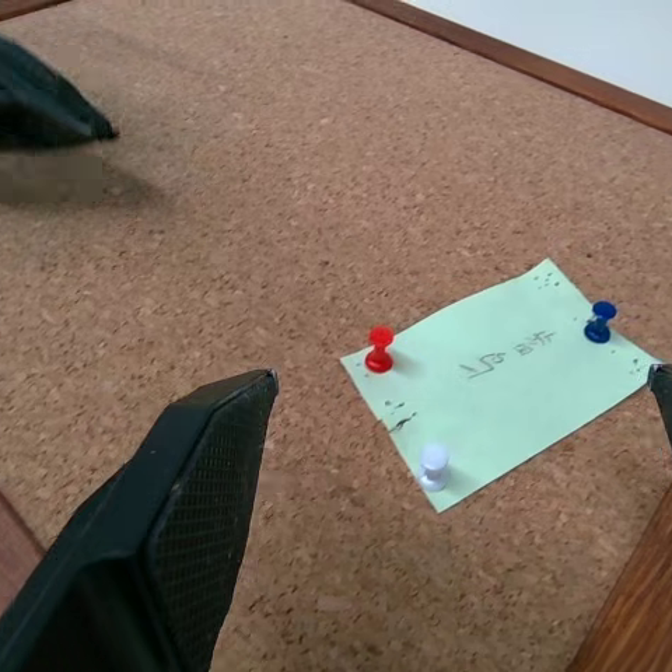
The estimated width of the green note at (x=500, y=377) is 7.1 cm.
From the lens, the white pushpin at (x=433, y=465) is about 12.3 cm away.
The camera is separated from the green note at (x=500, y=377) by 15.1 cm.
